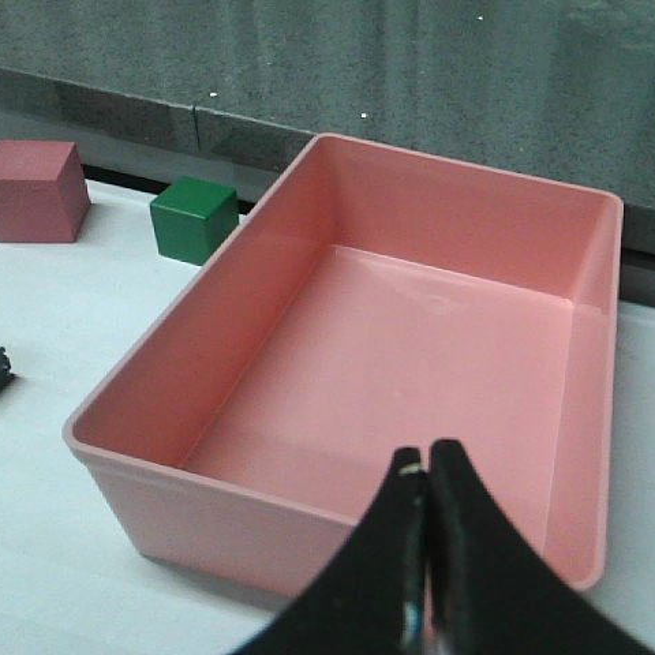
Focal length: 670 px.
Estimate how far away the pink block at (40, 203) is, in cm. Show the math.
Real size ≈ 8.1 cm
Opposite edges: (40, 141), (40, 242)
Apparent size = 242 − 141 = 101 px
Depth = focal length × real size / apparent size = 670 × 8.1 / 101 = 53.7 cm
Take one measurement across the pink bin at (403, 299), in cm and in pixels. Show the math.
Real size ≈ 25.1 cm
Opposite edges: (127, 355), (612, 380)
Apparent size = √((612 − 127)² + (380 − 355)²) = 486 px
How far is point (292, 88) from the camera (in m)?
0.596
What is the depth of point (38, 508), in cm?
37.8
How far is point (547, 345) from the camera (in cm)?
51.8
